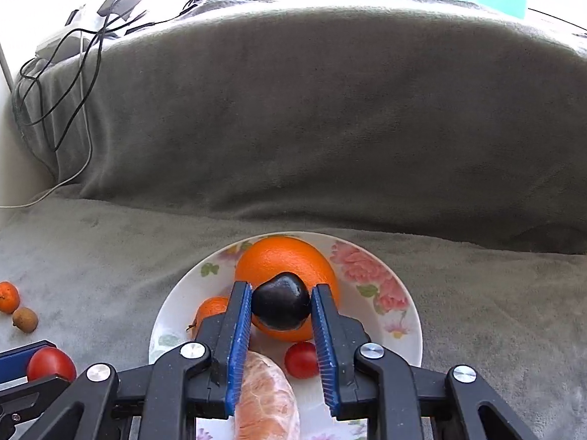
Question: The dark plum @ column 281, row 302 width?
Answer: 2.4 cm

Question: Is it the orange @ column 276, row 261 or the dark plum @ column 281, row 302 that's closer to the camera?
Answer: the dark plum

Question: If you stretched a string from the orange @ column 276, row 261 straight to the dark plum @ column 281, row 302, how long would it be?
Answer: 6.5 cm

